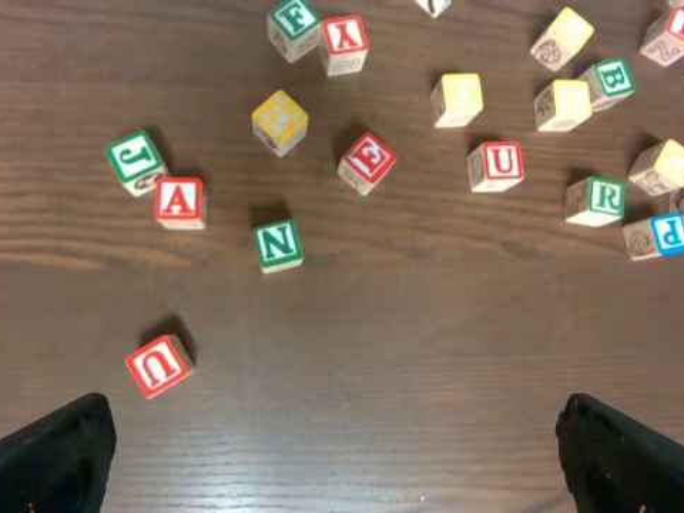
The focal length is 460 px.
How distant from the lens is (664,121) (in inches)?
16.09

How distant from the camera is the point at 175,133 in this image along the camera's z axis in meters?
0.35

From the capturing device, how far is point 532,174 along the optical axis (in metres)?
0.38

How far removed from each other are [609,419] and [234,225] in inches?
11.75

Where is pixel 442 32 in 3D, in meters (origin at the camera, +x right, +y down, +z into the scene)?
(0.085, -0.190, 0.393)

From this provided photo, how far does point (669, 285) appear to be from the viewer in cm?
38.6

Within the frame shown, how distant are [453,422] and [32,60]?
42.0 cm

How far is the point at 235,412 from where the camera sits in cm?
32.6

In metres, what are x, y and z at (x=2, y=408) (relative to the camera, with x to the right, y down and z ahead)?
(-0.231, 0.103, 0.305)

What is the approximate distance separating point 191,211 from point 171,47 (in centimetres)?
14.6

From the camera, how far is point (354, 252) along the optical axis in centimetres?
35.5

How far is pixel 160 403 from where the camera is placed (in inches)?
12.59

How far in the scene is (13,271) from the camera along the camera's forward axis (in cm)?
31.9

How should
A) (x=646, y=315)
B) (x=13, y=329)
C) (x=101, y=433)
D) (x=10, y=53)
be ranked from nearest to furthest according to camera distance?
(x=101, y=433) → (x=13, y=329) → (x=10, y=53) → (x=646, y=315)

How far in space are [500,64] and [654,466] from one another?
39.2cm

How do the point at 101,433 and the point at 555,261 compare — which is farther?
the point at 555,261

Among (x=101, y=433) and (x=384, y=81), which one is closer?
(x=101, y=433)
